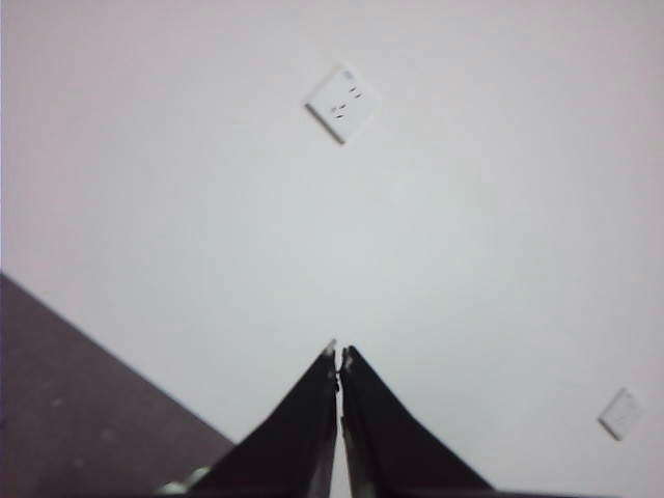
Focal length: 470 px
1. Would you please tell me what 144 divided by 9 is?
16
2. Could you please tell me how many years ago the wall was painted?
The photo can't show that.
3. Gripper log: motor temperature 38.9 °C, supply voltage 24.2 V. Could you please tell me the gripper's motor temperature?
The gripper's motor temperature is 38.9 °C.
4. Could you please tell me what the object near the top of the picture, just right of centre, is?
A white electrical socket plate
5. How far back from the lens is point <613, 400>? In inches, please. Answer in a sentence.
Point <613, 400> sits about 37.5 inches away.
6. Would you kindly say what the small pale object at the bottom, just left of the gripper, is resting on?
The small pale object is on a dark, flat surface.
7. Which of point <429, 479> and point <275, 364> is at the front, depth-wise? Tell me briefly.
Going with point <429, 479>.
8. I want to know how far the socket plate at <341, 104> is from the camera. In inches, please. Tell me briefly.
About 30.6 inches.
